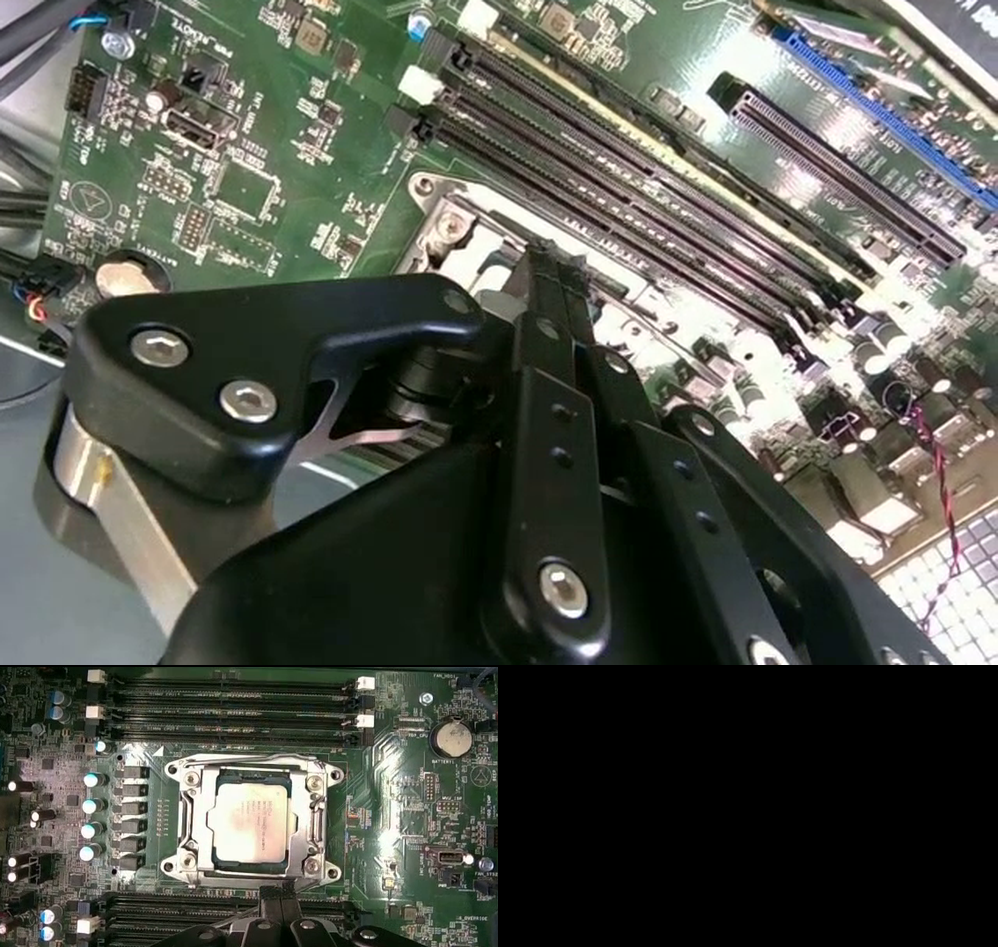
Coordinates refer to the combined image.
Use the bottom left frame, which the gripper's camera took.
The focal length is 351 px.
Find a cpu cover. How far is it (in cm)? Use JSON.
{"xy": [304, 825], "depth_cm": 19.3}
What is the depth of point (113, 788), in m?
0.202
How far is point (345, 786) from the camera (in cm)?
20.1
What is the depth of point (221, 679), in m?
0.203
